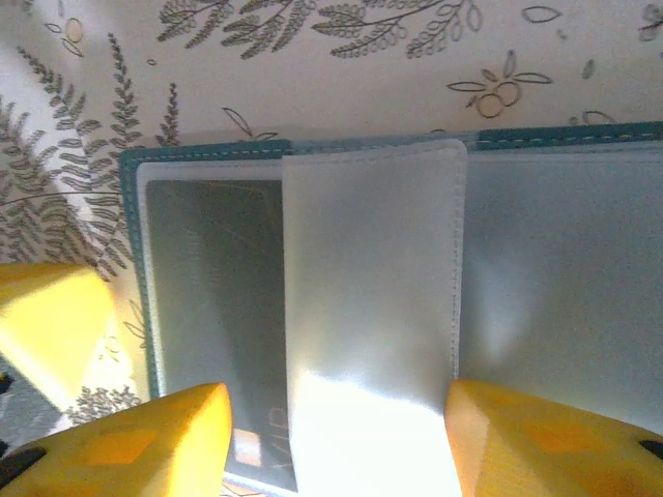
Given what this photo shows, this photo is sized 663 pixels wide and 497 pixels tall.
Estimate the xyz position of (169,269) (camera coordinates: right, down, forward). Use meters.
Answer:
(-0.051, 0.007, 0.125)

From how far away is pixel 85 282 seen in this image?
129mm

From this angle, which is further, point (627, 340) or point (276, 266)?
point (276, 266)

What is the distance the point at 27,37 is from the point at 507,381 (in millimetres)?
181

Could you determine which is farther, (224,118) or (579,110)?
(224,118)

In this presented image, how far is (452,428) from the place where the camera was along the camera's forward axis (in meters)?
0.091

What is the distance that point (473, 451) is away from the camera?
0.078m

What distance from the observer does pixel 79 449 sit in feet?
0.210

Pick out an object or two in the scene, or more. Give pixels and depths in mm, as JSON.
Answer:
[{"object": "card holder", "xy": [218, 269], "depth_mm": 117}, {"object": "dark card", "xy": [207, 291], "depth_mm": 120}]

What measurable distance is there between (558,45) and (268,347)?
100 millimetres

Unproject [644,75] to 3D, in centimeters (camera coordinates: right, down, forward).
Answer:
(5.8, -3.2, 7.5)

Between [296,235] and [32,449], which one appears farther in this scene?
[296,235]

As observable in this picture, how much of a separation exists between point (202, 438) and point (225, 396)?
0.016m

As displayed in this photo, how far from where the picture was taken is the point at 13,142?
0.147 metres

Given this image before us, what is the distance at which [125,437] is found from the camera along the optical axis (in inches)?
2.77

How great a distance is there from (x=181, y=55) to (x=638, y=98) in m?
0.110

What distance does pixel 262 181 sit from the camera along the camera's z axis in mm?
105

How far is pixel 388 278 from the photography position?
0.093 m
